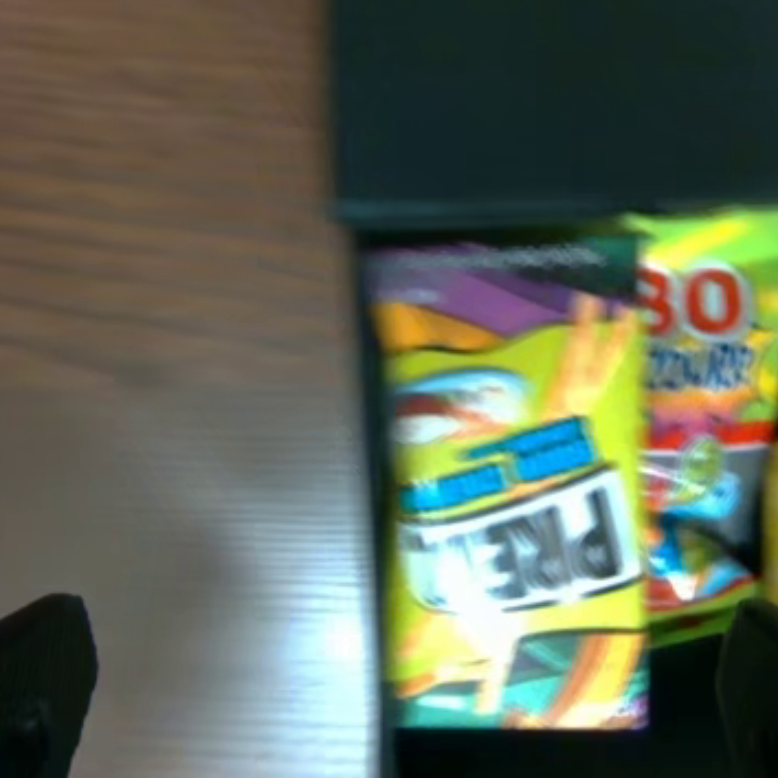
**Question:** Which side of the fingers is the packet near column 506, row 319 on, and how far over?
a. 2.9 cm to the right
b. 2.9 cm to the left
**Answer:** a.

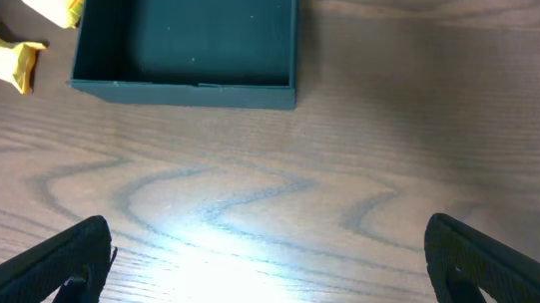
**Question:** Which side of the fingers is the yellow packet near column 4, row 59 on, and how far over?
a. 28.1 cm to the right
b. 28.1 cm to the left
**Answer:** b.

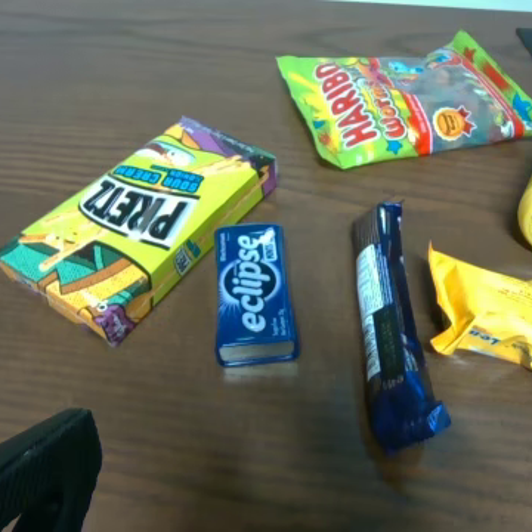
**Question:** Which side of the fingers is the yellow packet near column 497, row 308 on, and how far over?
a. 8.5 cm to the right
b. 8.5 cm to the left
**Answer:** a.

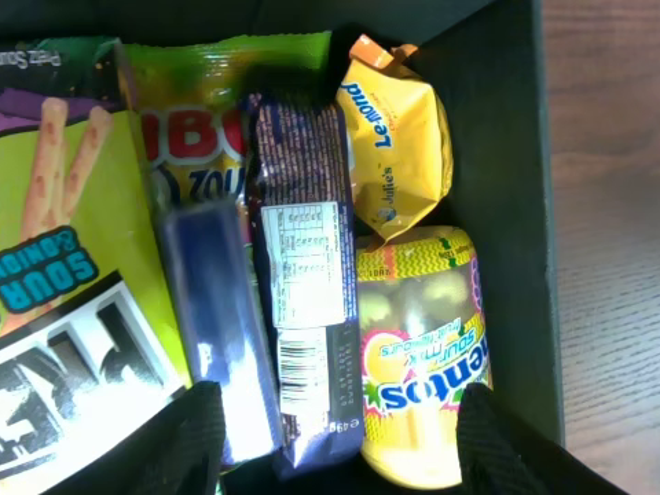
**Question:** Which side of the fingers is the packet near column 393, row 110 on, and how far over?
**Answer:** 2.0 cm to the right

